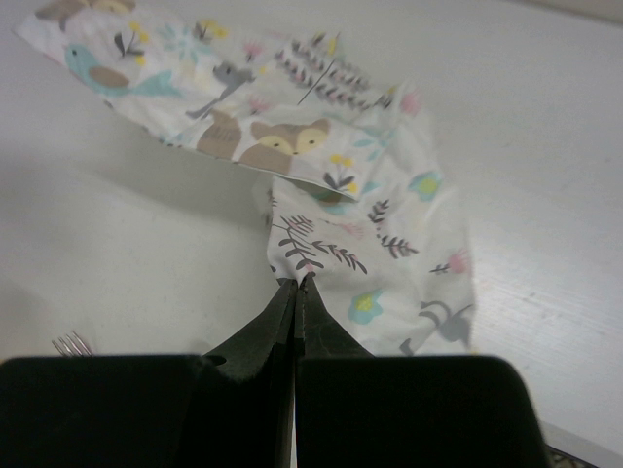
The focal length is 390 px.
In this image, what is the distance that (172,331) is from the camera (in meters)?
0.357

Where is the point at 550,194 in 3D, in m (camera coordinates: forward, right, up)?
(0.352, 0.219, 0.039)

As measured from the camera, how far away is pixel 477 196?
35.9cm

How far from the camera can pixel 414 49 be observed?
1.359 ft

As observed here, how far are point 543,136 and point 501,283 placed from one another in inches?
6.01

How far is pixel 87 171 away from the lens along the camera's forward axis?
0.420 m

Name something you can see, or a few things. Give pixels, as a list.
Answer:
- cloth [350, 253]

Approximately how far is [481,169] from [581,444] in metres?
0.241

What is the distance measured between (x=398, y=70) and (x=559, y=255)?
0.794 feet

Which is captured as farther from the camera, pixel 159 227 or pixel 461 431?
pixel 159 227

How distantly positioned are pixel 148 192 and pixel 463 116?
1.093ft

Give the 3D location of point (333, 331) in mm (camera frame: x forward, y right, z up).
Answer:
(92, 5, -22)

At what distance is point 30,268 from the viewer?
0.394 m

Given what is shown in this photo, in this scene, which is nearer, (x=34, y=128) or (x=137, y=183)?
(x=137, y=183)

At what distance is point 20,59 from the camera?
47.9 centimetres

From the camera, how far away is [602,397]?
0.302 metres

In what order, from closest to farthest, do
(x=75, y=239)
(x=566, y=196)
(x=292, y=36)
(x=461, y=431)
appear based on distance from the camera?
(x=461, y=431)
(x=566, y=196)
(x=75, y=239)
(x=292, y=36)

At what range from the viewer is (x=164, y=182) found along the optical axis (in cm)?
40.3
